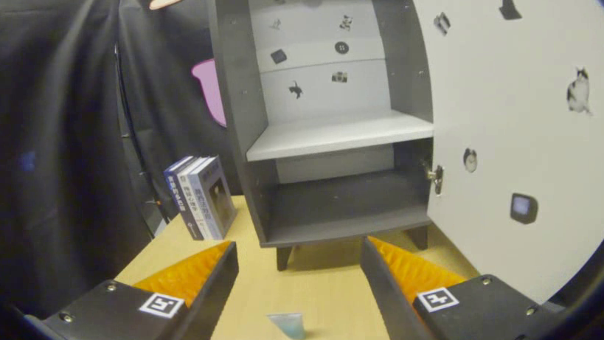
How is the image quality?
Slightly soft, with wide-angle distortion
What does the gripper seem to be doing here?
It seems to be working at a small open cabinet, perhaps to put something in it or close its door.
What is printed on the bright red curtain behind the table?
The curtain on the left is black, not bright red.
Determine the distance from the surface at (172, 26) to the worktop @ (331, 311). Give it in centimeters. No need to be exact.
About 107cm.
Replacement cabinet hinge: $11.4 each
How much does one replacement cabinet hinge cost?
One replacement cabinet hinge costs $11.4.
